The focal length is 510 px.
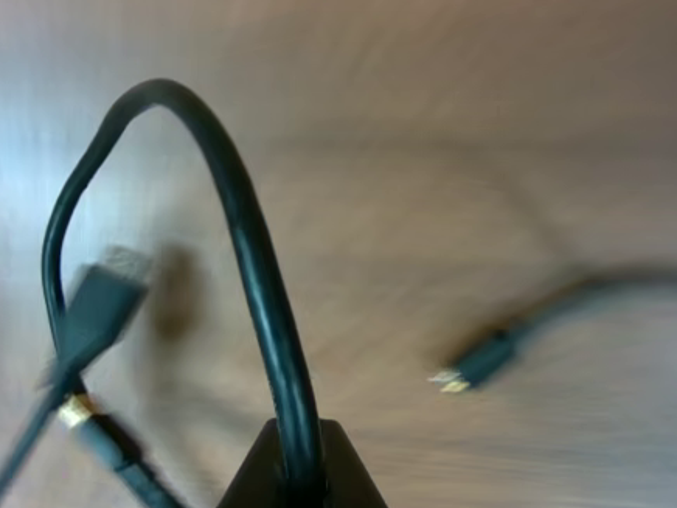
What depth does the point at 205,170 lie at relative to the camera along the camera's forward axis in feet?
0.59

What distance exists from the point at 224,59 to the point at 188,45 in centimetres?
1.5

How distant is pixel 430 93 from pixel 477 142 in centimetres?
2.2

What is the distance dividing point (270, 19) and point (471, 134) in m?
0.08

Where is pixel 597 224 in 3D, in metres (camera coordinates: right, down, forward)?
(0.084, -0.010, 0.169)

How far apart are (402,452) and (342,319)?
2.03 inches

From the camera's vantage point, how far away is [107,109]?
0.599 ft

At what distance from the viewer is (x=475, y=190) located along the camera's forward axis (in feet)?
0.56

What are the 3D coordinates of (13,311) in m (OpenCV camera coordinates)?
(-0.129, 0.023, 0.190)

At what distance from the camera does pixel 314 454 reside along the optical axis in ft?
0.23

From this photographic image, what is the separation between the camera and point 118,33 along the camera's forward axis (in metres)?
0.18

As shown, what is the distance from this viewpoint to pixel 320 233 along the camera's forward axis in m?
0.18

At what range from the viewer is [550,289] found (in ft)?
0.56

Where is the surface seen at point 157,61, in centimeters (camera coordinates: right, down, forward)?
(-6.6, -7.0, 18.0)

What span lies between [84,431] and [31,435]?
0.087 ft

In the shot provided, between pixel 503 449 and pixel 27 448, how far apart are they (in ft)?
0.60

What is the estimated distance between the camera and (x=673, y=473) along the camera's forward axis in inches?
6.70

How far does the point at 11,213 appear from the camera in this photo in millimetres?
188
